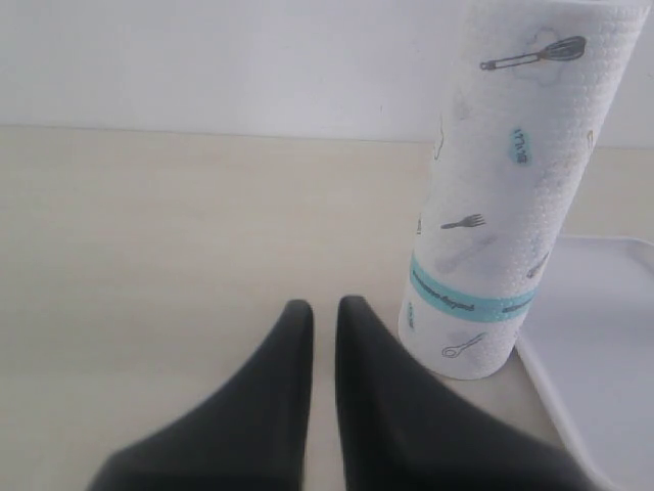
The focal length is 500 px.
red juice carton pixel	Not in frame
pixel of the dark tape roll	Dark tape roll not visible
pixel of the towel roll	(506, 184)
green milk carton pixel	No green milk carton in this image
